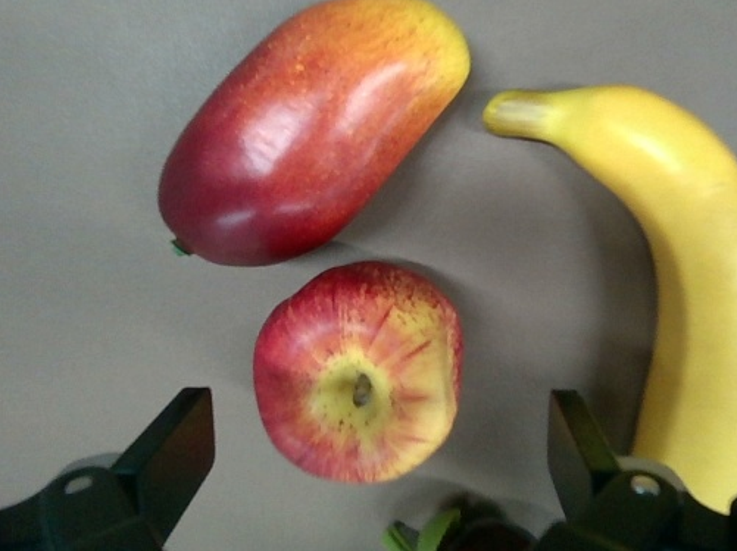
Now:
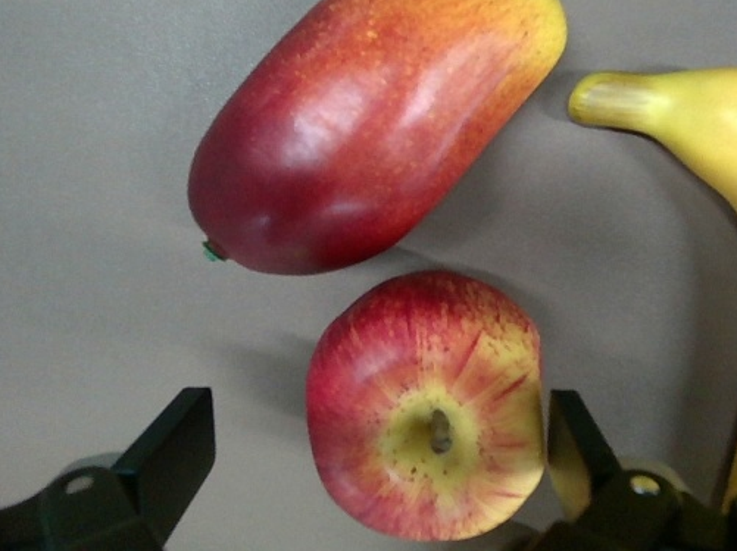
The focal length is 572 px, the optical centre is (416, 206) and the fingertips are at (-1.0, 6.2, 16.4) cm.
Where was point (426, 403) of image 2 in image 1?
[351, 366]
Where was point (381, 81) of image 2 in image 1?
[308, 105]
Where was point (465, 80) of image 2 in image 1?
[378, 102]
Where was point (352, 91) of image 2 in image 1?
[284, 114]
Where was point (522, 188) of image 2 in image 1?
[448, 190]
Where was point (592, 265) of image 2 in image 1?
[509, 254]
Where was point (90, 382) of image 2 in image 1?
[82, 367]
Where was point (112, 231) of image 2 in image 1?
[98, 234]
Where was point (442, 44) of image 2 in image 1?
[356, 74]
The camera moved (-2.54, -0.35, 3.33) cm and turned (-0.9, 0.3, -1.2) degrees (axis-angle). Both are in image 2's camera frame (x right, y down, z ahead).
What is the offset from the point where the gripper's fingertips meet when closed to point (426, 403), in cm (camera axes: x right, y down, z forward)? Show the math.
Match in image 1: (351, 366)
Lens distortion: small
Without the rotation = (351, 366) rotated by (0.9, -0.3, 1.2) degrees = (345, 355)
Parallax in x = 345 - 426 = -81 px
Pixels from centre = 345 - 416 = -71 px
Depth = (focal length * move right - pixels from centre * move ahead) / parallax = (572 * (-2.54) - (-71) * 3.33) / (-81) = (-1452.88 - (-236.43)) / (-81) = -1216.45 / (-81) = 15.0 cm
Right of the camera = (x - centre x) * depth / focal length = (426 - 416) * 15.0 / 572 = 0.3 cm
Down from the camera = (y - centre y) * depth / focal length = (403 - 206) * 15.0 / 572 = 5.2 cm
From the fingertips = (right, down, depth) - fingertips = (0.3, 5.2, 15.0) - (-1.0, 6.2, 16.4) = (1.3, -1.0, -1.4) cm
Between the fingers? maybe
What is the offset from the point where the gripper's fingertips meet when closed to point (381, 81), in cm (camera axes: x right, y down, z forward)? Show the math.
Match in image 1: (308, 105)
Lens distortion: small
Without the rotation = (308, 105) rotated by (0.9, -0.3, 1.2) degrees = (307, 93)
Parallax in x = 307 - 381 = -74 px
Pixels from centre = 307 - 416 = -109 px
Depth = (focal length * move right - pixels from centre * move ahead) / parallax = (572 * (-2.54) - (-109) * 3.33) / (-74) = (-1452.88 - (-362.97)) / (-74) = -1089.91 / (-74) = 14.7 cm
Right of the camera = (x - centre x) * depth / focal length = (381 - 416) * 14.7 / 572 = -0.9 cm
Down from the camera = (y - centre y) * depth / focal length = (81 - 206) * 14.7 / 572 = -3.2 cm
From the fingertips = (right, down, depth) - fingertips = (-0.9, -3.2, 14.7) - (-1.0, 6.2, 16.4) = (0.1, -9.4, -1.7) cm
Between the fingers? no
